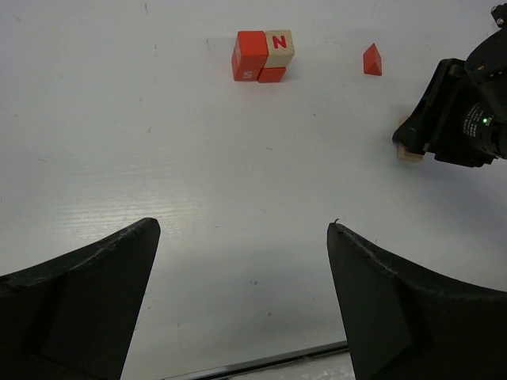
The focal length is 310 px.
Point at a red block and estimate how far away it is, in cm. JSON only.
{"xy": [270, 75], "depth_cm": 38.1}
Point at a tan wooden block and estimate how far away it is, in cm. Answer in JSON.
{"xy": [280, 47], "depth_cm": 34.1}
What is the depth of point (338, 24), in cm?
43.1
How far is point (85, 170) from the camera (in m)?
0.339
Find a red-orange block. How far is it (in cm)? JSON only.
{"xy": [250, 49], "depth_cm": 33.5}
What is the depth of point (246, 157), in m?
0.376
